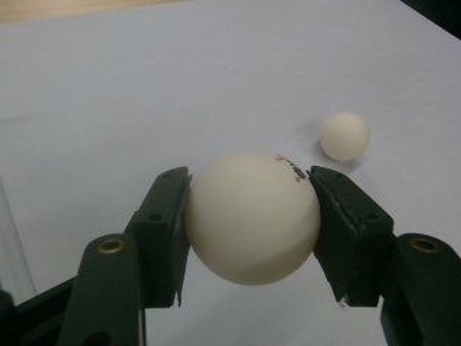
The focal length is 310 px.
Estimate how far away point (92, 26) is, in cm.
30.4
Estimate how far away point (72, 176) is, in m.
0.206
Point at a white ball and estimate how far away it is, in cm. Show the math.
Position in the image: (345, 127)
Endpoints: (320, 136), (369, 136)
Apparent span = 369 − 320 = 49 px
True span ≈ 3.6 cm
Distance from the camera = focal length × true span ÷ apparent span = 310 × 3.6 ÷ 49 = 22.8 cm
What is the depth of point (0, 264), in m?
0.168
